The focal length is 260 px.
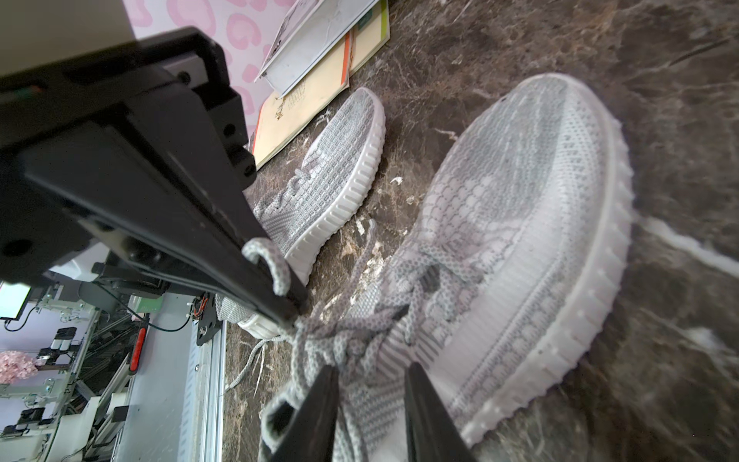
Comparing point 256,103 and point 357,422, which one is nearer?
point 357,422

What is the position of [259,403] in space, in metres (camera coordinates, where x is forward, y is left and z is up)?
(0.266, 0.110, -0.165)

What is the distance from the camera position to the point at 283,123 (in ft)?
1.362

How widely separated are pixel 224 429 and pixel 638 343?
1.239ft

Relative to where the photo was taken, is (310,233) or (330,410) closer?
(330,410)

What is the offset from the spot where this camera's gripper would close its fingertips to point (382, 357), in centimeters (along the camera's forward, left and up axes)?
(1.1, -0.6, 0.3)

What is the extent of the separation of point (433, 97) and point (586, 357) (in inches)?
7.57

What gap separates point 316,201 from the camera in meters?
0.229

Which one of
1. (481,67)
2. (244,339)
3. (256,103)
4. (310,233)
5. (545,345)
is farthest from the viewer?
(256,103)

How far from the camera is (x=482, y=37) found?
20.0 cm

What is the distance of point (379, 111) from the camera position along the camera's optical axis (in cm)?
22.7

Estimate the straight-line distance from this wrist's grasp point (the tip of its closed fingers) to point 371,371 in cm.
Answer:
0.8

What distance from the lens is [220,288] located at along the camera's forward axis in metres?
0.101

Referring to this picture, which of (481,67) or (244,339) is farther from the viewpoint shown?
(244,339)

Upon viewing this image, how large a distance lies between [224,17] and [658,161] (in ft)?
2.031

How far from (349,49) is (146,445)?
698 mm

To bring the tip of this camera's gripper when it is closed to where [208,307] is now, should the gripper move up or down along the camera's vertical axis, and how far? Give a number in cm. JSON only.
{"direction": "down", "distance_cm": 6.4}

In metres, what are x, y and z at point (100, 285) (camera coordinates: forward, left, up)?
(0.353, 0.365, -0.068)

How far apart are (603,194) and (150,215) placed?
0.529ft

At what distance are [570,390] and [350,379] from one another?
9.6cm

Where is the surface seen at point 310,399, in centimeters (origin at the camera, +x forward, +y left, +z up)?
(7.4, 1.6, -4.5)

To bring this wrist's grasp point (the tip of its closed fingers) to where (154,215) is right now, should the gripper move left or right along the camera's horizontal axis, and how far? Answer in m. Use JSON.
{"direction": "left", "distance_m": 0.069}

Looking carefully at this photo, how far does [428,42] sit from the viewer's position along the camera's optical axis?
242 mm

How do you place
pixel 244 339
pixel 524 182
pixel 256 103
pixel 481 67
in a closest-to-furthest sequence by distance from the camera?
pixel 524 182 → pixel 481 67 → pixel 244 339 → pixel 256 103

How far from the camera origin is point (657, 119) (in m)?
0.117

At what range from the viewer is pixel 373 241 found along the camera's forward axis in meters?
0.218

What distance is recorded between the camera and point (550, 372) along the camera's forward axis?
0.330 feet
